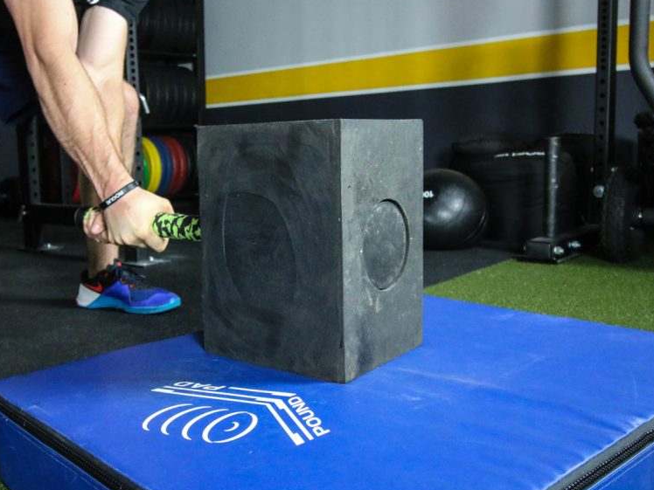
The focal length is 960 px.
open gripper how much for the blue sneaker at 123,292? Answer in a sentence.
The span of the blue sneaker at 123,292 from edge to edge is 0.10 meters.
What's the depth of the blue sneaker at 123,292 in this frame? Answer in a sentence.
By my estimate, the blue sneaker at 123,292 is 2.24 meters from the camera.
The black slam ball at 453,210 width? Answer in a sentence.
The estimated width of the black slam ball at 453,210 is 0.25 meters.
